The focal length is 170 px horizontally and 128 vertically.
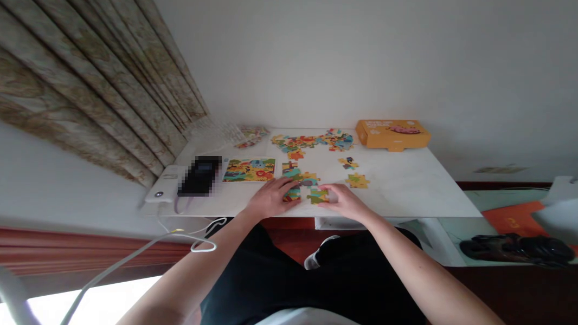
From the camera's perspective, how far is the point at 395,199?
0.46 metres

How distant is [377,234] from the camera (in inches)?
14.18

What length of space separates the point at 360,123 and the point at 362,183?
31.1 cm

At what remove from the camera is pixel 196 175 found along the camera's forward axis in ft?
1.78

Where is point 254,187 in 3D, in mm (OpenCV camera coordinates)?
(-100, 99, 506)

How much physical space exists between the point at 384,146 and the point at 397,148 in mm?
46

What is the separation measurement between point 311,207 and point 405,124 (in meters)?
0.55

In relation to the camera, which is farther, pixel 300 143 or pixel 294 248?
pixel 294 248

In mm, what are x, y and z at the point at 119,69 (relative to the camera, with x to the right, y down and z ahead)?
(-340, -250, 345)

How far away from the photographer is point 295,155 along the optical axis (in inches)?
23.31

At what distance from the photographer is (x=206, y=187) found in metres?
0.52

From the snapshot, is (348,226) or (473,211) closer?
(473,211)

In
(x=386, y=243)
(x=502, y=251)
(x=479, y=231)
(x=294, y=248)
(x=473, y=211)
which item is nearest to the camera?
(x=386, y=243)

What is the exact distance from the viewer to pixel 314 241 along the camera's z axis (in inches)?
42.55

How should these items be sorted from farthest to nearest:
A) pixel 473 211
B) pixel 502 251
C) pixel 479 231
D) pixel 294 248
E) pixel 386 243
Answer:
1. pixel 294 248
2. pixel 479 231
3. pixel 502 251
4. pixel 473 211
5. pixel 386 243

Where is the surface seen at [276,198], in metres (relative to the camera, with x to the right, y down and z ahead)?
(-0.031, 0.121, 0.432)

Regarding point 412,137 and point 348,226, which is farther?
point 348,226

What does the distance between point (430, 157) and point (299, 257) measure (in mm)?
1005

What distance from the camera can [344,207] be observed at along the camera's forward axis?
40.0cm

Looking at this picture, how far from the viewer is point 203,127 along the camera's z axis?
1.856 ft

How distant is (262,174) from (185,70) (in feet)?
1.50

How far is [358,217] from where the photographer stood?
0.38 m

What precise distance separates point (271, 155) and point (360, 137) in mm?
352
